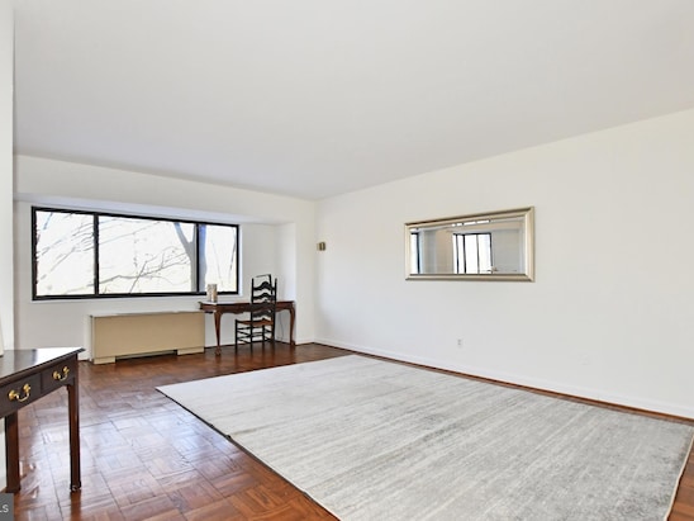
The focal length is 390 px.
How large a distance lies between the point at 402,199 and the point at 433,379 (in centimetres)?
239

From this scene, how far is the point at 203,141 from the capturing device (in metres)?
3.75

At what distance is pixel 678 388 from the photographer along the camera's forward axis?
3.21 m

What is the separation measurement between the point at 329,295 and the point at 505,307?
2968mm

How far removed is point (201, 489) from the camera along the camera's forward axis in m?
2.01

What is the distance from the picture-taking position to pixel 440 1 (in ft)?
6.20

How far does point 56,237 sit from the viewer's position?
16.5ft

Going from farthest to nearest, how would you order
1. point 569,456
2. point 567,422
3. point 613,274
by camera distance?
point 613,274 > point 567,422 > point 569,456

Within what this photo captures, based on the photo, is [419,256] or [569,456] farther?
[419,256]

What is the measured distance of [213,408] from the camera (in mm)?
3209

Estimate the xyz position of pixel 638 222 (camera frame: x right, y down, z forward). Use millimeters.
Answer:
(2467, -322, 3414)

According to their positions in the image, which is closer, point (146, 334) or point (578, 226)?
point (578, 226)

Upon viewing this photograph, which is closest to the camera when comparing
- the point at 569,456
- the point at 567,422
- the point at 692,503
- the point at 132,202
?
the point at 692,503

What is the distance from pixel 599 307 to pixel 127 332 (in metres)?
5.51

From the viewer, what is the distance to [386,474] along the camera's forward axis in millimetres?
2143

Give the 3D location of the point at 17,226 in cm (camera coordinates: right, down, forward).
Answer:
(-400, -41, 463)

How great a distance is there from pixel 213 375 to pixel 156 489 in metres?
2.45

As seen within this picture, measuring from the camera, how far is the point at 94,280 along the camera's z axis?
5.30 m

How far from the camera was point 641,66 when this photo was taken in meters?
2.52

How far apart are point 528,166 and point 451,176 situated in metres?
0.91

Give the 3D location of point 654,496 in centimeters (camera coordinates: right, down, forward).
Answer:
(151, 116, 199)

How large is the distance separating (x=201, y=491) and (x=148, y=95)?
2.59 meters
